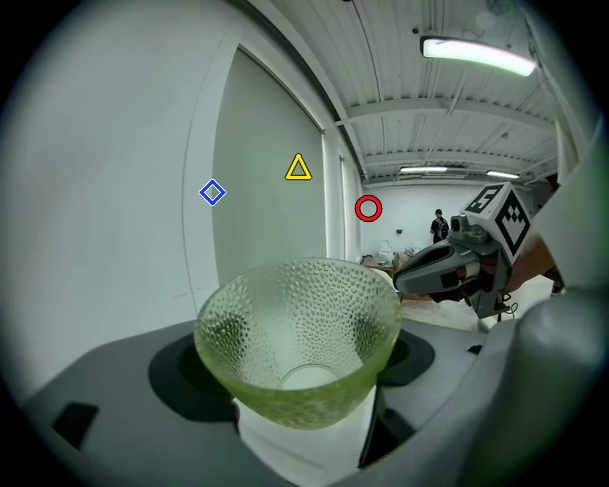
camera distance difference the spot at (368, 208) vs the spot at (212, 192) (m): 3.62
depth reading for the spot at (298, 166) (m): 1.22
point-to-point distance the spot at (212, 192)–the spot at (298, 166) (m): 0.89
